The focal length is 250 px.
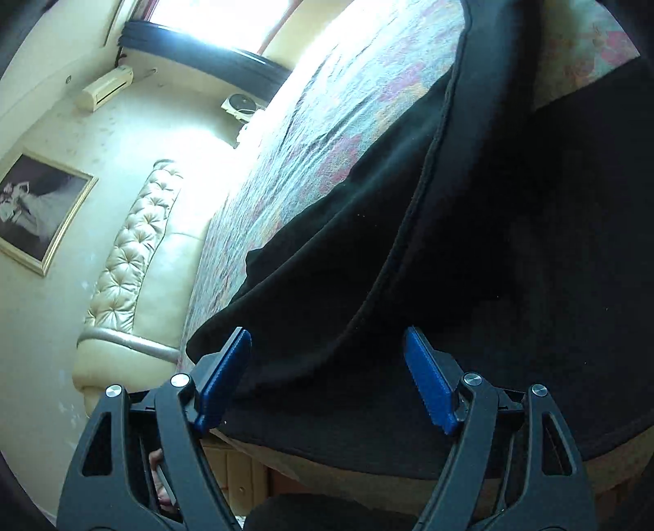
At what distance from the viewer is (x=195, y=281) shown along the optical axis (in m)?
1.13

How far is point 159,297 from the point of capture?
102.0cm

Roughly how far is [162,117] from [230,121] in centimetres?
76.0

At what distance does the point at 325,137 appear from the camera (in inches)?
12.83

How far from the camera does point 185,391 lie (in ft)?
0.21

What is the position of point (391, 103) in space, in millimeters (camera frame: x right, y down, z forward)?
(66, -168, 215)

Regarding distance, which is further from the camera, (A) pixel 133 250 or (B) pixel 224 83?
(B) pixel 224 83

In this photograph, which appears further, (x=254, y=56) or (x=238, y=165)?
(x=254, y=56)

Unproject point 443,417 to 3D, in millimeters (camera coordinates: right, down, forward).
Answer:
(38, 49, 65)

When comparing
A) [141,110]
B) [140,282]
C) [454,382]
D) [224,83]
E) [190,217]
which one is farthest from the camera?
[224,83]

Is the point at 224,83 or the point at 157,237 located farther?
the point at 224,83

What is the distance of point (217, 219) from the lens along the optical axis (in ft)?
3.83

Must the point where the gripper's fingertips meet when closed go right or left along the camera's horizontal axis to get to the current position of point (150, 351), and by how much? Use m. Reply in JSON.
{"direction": "left", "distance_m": 0.775}

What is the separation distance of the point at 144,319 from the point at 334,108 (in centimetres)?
115.3

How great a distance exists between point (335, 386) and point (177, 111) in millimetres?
2898

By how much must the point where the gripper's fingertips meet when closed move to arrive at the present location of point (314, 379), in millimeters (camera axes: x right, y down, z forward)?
(-11, 46, 42)

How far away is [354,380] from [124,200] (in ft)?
6.46

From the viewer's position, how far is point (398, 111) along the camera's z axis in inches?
7.97

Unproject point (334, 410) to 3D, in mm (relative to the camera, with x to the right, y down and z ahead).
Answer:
(5, 99, 153)

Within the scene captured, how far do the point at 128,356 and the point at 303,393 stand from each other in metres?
1.09

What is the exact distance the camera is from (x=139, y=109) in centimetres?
164.2

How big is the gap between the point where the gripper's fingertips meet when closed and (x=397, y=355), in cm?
4.2

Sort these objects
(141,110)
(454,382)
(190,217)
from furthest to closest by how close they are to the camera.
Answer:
1. (141,110)
2. (190,217)
3. (454,382)

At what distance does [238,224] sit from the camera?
25.79 inches

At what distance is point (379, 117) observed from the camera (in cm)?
22.6

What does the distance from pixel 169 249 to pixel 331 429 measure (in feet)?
4.42

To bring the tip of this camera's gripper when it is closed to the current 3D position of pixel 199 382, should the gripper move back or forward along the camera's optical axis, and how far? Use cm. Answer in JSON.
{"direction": "back", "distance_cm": 5.5}
